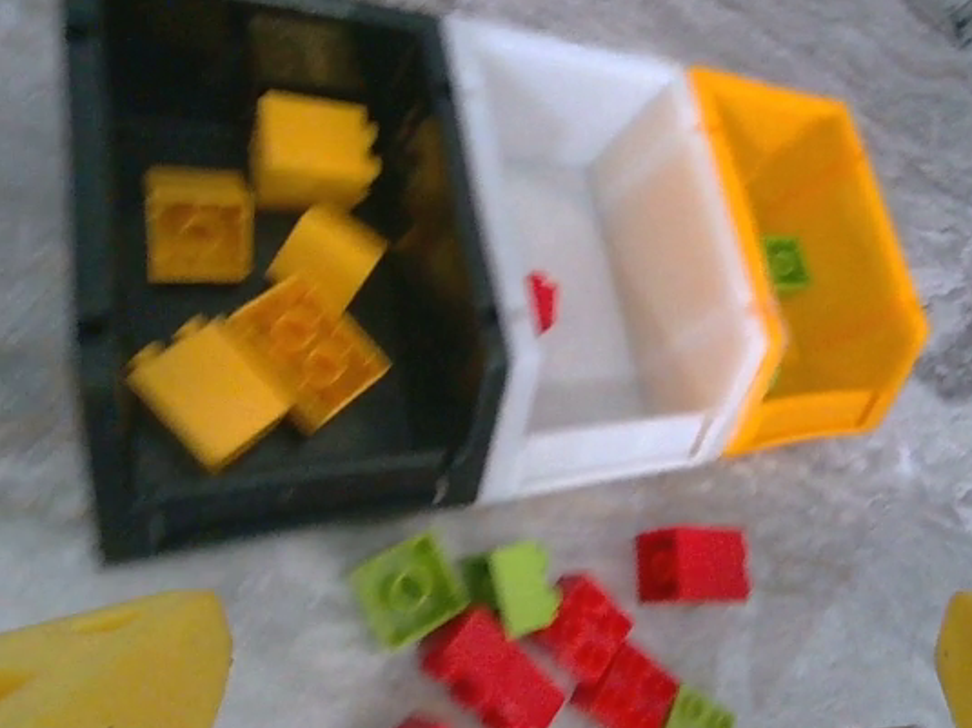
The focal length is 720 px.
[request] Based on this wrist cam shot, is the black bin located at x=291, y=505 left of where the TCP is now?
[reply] Yes
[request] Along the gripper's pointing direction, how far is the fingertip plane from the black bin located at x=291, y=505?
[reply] 11.7 centimetres
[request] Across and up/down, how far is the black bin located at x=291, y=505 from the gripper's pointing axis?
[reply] Left 9.3 centimetres, down 6.8 centimetres
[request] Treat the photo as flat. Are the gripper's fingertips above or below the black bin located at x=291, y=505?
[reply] Below
